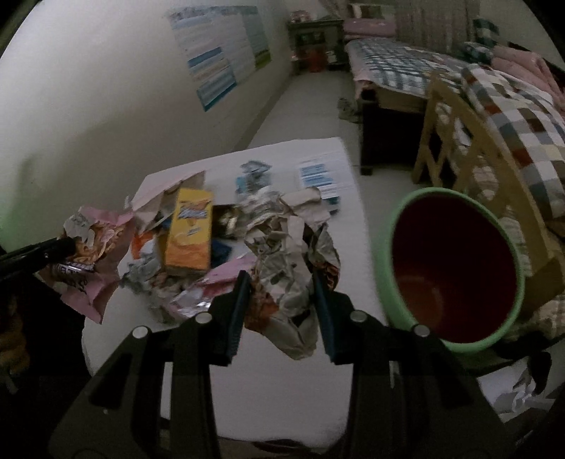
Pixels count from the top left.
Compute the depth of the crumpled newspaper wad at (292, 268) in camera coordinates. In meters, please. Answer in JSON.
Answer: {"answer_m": 0.116}
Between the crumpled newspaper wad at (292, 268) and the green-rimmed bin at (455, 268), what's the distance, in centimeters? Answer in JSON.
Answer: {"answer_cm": 40.7}
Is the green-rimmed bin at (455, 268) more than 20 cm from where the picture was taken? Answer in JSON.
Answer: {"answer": true}
